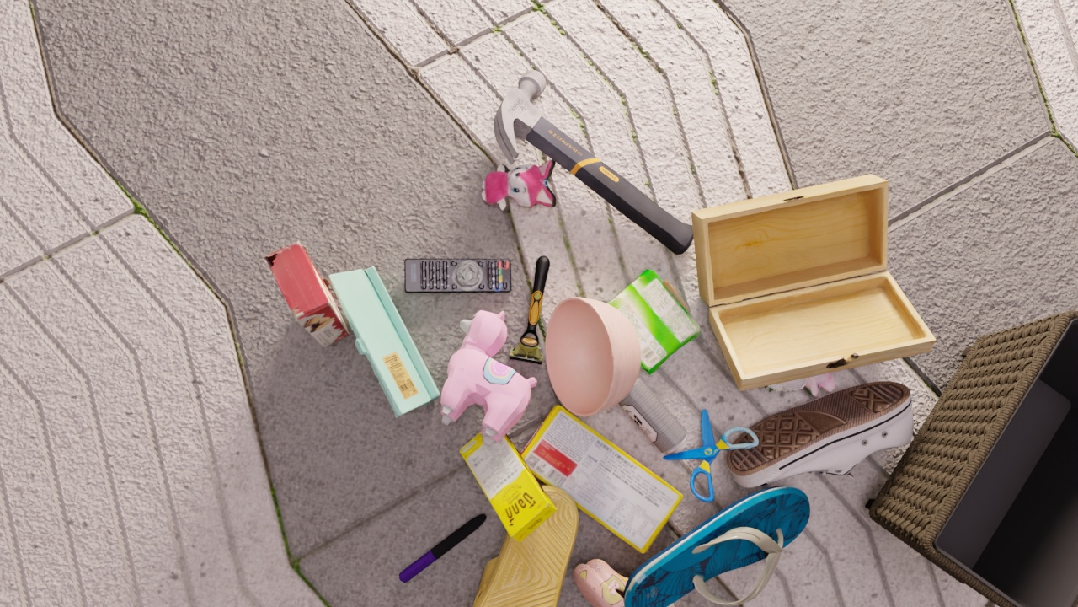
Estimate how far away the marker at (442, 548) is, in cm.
98.8
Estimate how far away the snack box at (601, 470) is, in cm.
99.6
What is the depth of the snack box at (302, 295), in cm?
88.3
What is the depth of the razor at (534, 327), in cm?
102.4
